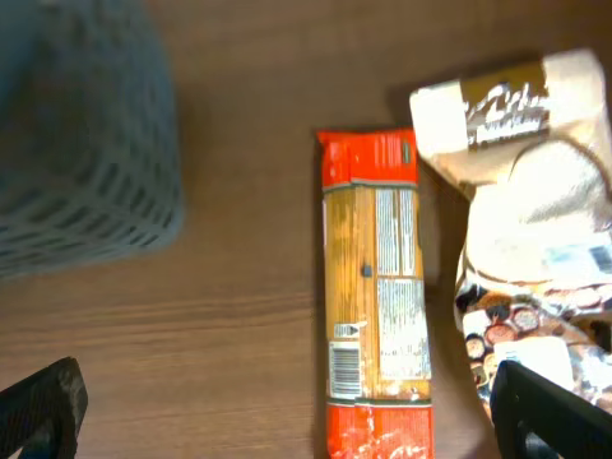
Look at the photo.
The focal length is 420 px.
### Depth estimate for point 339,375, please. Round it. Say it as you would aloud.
thirty-three centimetres

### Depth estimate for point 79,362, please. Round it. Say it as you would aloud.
thirty-nine centimetres

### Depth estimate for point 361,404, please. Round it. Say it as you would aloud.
thirty-two centimetres

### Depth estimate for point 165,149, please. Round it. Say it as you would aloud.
thirty-seven centimetres

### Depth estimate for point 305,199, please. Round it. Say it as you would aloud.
forty centimetres

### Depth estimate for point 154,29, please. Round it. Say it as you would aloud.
forty-seven centimetres

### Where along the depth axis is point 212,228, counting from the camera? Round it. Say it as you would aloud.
forty centimetres

